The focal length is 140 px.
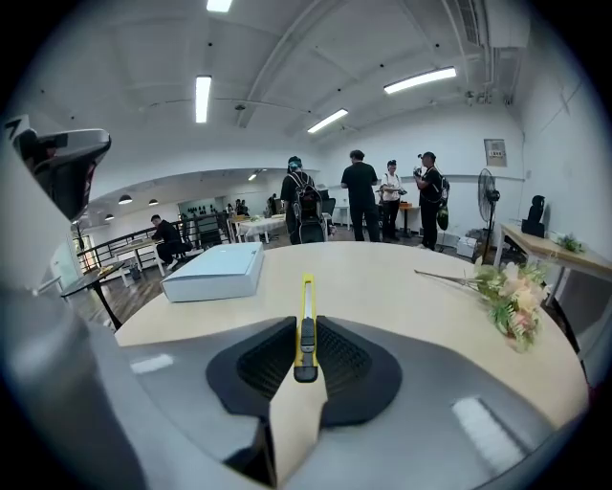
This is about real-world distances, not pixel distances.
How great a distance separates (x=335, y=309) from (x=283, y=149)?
16.957 feet

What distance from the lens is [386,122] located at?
9.425ft

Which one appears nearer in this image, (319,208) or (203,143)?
(319,208)

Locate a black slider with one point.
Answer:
(306, 330)

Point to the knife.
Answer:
[306, 292]

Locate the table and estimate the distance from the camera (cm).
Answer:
[382,278], 33.7 cm

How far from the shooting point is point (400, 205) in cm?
316.4

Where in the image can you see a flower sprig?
[507, 292]

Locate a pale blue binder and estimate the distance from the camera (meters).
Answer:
(218, 271), 0.308 meters

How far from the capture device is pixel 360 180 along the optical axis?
2098mm

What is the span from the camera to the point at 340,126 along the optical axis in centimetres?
365.0

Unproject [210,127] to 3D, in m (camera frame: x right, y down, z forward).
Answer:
(-2.508, -3.070, 2.750)

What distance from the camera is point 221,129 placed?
9.637 feet

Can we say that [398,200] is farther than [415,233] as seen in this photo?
No

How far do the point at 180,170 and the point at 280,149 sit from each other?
118.38 inches

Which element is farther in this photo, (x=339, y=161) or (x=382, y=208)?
(x=339, y=161)

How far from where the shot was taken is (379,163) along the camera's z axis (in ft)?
11.65

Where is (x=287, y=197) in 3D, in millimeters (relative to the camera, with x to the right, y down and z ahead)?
(-222, -550, 1641)

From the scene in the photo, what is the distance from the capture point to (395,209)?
2.79m

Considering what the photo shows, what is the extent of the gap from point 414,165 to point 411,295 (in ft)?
13.56

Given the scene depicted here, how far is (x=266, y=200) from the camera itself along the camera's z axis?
6407 millimetres

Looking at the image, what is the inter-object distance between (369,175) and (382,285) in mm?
2293
